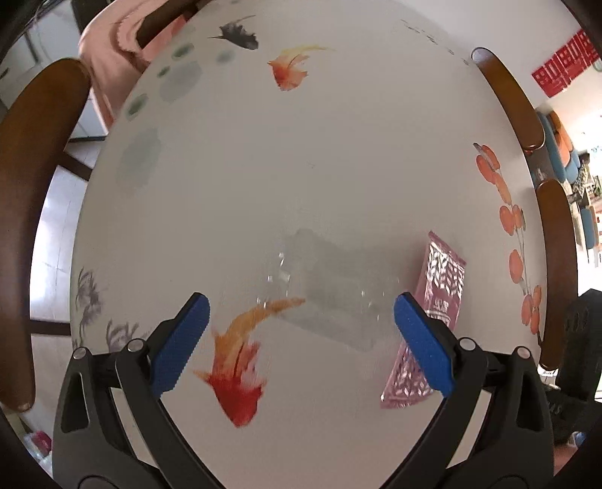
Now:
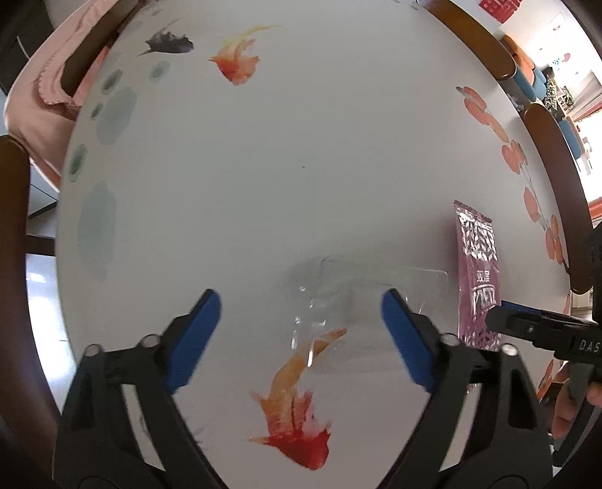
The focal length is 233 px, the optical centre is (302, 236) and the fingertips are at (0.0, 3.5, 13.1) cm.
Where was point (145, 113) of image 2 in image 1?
[205, 88]
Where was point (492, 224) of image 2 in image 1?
[465, 266]
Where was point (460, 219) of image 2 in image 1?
[431, 248]
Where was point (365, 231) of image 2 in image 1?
[344, 228]
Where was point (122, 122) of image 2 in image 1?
[183, 89]
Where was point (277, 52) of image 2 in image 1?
[326, 72]
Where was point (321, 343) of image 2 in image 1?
[283, 303]
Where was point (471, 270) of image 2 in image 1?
[429, 294]
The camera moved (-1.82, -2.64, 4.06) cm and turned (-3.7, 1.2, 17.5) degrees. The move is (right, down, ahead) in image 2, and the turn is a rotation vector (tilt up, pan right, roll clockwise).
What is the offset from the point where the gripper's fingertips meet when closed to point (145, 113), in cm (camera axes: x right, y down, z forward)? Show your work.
Same point in image 1: (205, 88)
Lens distortion: too large to triangulate
Depth ≈ 15.5 cm
Right of the camera ≈ -14.5 cm
Down from the camera ≈ -11.3 cm
Offset = (right, down, depth) - fingertips = (-14.5, -11.3, 15.5) - (0.0, 3.5, 13.1) = (-14.5, -14.8, 2.4) cm
Between the fingers? no
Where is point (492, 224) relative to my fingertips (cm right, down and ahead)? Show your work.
Same point in image 1: (465, 266)
Lens distortion: too large to triangulate
Depth ≈ 20.6 cm
Right of the camera ≈ 22.4 cm
Down from the camera ≈ -1.4 cm
Offset = (right, down, depth) - fingertips = (22.4, -1.4, 20.6) - (0.0, 3.5, 13.1) = (22.4, -4.9, 7.5) cm
Between the fingers? no
